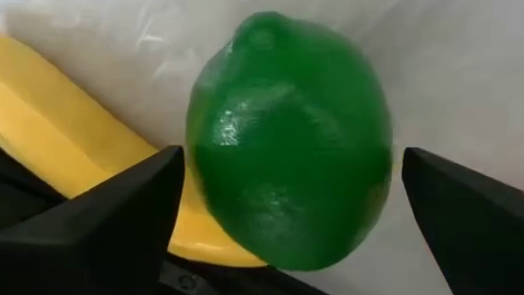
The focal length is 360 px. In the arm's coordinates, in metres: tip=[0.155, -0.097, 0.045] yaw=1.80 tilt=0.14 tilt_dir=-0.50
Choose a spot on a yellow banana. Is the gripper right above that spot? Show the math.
Yellow banana: pixel (26, 107)
Spot straight below the gripper: (295, 161)
Offset right in the picture ≈ -0.104 m
Offset up in the picture ≈ 0.003 m
Picture right, in the arm's axes = (cos(yaw), sin(yaw)) = (cos(1.80), sin(1.80)) = (-0.227, 0.974)
Picture up, in the arm's axes = (-sin(yaw), cos(yaw)) = (-0.974, -0.227)
Move = offset right · picture right + offset up · picture up = -0.104 · (-0.227, 0.974) + 0.003 · (-0.974, -0.227) = (0.021, -0.102) m
Target = tip + move = (0.155, -0.097) + (0.021, -0.102) = (0.176, -0.199) m
Distance to move = √(0.021² + (-0.102)²) = 0.104 m
Lined up (within 0.02 m)? 0.104 ≥ 0.02, so no
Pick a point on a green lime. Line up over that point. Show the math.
Green lime: pixel (287, 157)
Spot straight below the gripper: (295, 161)
Offset right in the picture ≈ -0.002 m
Offset up in the picture ≈ 0.009 m
Picture right, in the arm's axes = (cos(yaw), sin(yaw)) = (cos(1.80), sin(1.80)) = (-0.227, 0.974)
Picture up, in the arm's axes = (-sin(yaw), cos(yaw)) = (-0.974, -0.227)
Move = offset right · picture right + offset up · picture up = -0.002 · (-0.227, 0.974) + 0.009 · (-0.974, -0.227) = (-0.008, -0.004) m
Target = tip + move = (0.155, -0.097) + (-0.008, -0.004) = (0.147, -0.101) m
Distance to move = √((-0.008)² + (-0.004)²) = 0.009 m
Lined up before moving (within 0.02 m)? 0.009 < 0.02, so yes
